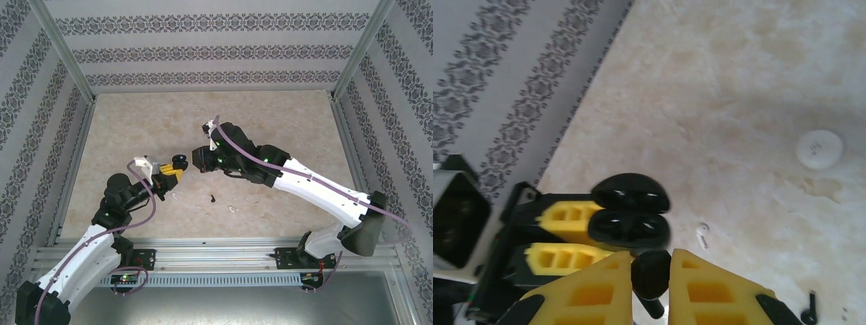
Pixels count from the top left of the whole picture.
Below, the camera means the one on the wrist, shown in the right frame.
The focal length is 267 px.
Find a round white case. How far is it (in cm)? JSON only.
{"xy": [819, 149], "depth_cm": 31.4}
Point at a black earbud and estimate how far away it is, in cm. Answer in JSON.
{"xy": [651, 276], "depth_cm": 8.7}
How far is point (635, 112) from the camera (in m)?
0.524
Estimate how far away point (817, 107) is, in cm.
34.9
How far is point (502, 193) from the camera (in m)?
0.628
